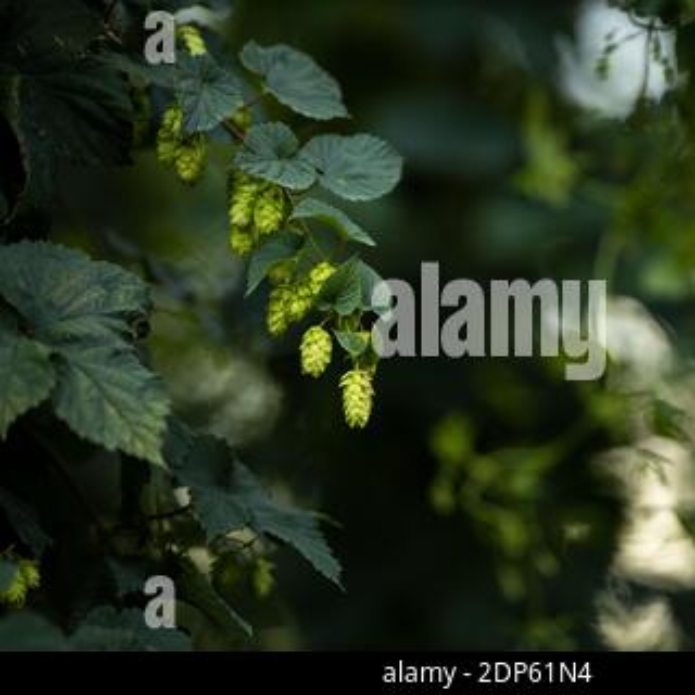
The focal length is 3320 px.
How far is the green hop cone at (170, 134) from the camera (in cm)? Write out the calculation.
Opposite edges: (170, 105), (170, 163)
Actual span ≈ 3.0 cm
Span in pixels = 163 − 105 = 58 px
Distance from the camera = focal length × actual span / span in pixels = 3320 × 3.0 / 58 = 171.7 cm
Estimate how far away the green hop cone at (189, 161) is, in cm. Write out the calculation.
Opposite edges: (198, 135), (183, 181)
Actual span ≈ 2.5 cm
Span in pixels = √((198 − 183)² + (181 − 135)²) = 48 px
Distance from the camera = focal length × actual span / span in pixels = 3320 × 2.5 / 48 = 172.9 cm
